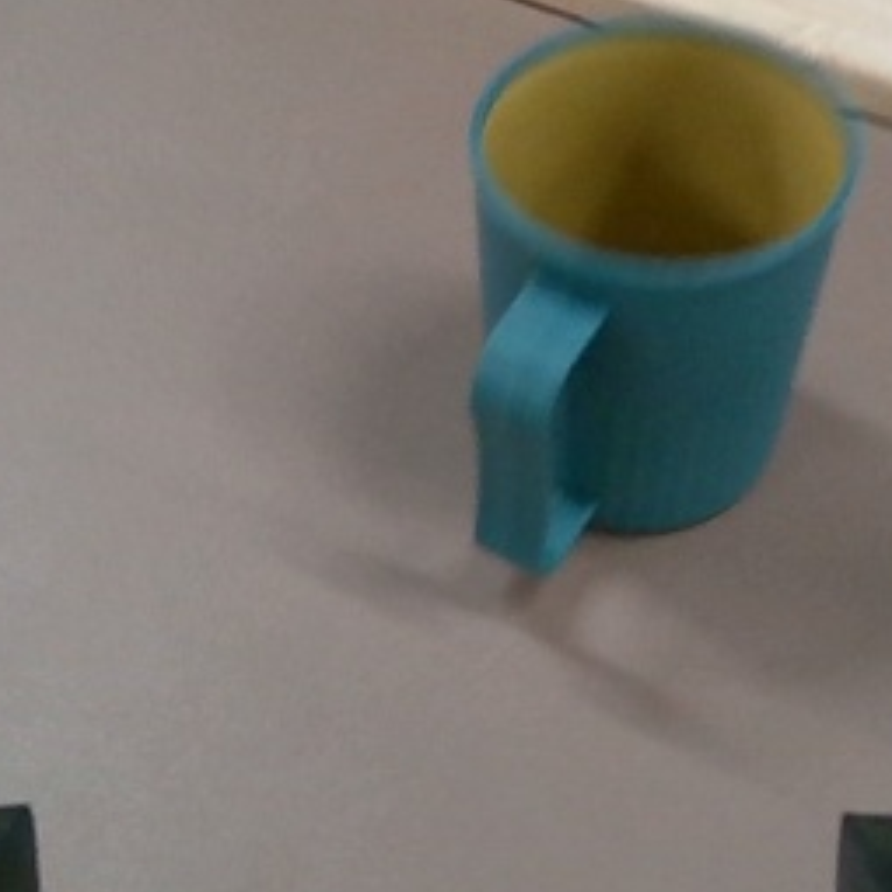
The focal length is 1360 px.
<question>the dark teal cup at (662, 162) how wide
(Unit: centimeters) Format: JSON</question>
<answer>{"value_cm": 7.4}</answer>
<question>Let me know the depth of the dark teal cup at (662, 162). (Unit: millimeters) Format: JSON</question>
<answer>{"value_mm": 339}</answer>
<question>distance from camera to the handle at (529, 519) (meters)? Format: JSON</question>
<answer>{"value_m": 0.310}</answer>
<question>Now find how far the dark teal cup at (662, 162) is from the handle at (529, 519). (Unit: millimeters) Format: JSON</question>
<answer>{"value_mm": 97}</answer>
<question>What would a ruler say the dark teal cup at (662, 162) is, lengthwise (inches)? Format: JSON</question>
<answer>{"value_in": 4.8}</answer>
